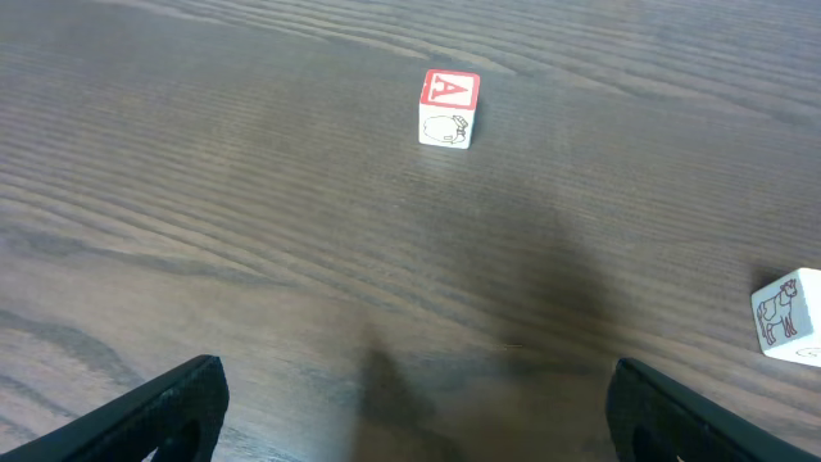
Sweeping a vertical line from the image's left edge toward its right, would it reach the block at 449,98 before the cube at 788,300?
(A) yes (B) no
A
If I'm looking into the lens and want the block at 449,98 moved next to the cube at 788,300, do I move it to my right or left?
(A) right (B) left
B
